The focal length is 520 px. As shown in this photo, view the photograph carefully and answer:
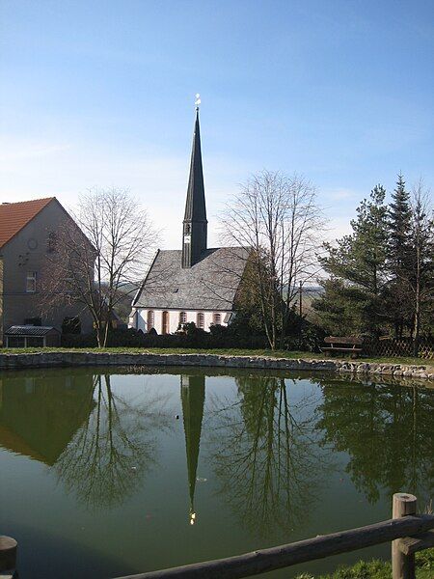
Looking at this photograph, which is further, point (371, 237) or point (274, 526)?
point (371, 237)

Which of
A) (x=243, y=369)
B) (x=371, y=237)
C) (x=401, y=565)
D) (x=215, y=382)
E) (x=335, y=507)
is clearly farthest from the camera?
(x=371, y=237)

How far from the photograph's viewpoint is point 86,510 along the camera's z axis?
709 cm

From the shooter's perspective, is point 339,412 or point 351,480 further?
point 339,412

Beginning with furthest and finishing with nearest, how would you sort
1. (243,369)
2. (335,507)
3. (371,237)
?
(371,237), (243,369), (335,507)

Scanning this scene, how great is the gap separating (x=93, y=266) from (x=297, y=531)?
21991 millimetres

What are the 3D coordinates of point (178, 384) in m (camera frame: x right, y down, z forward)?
(-1.29, 3.21, 17.53)

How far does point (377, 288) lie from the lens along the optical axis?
25344 millimetres

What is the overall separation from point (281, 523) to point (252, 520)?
378mm

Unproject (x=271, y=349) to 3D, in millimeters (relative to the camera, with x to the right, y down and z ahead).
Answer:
(2582, 2856, 24609)

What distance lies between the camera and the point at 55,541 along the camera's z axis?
6.05m

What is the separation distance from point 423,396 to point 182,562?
12.1m

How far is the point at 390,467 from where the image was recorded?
9.02 metres

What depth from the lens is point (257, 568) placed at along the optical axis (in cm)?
340

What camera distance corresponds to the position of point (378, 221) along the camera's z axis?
26.0m

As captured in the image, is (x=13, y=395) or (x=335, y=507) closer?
(x=335, y=507)

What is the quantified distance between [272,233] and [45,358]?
1209 centimetres

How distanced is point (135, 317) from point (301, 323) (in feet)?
42.4

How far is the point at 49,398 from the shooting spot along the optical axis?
1470cm

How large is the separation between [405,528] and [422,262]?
70.8 ft

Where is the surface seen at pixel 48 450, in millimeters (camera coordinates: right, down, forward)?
(-3187, 3041, 9836)

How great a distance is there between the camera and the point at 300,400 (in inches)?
600

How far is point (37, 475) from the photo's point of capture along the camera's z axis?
840 centimetres
